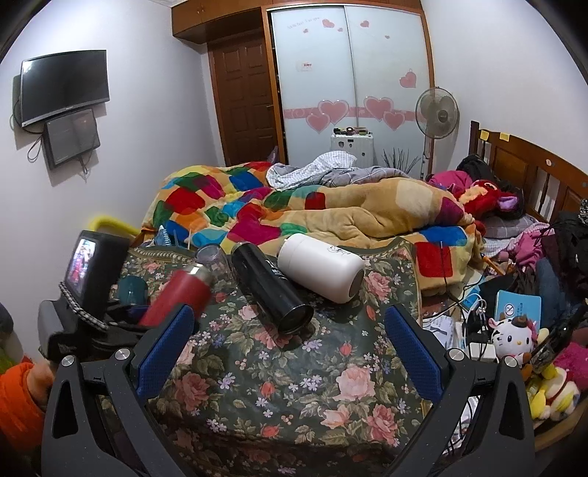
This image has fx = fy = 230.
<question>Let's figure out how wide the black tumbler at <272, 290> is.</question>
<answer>60 mm</answer>
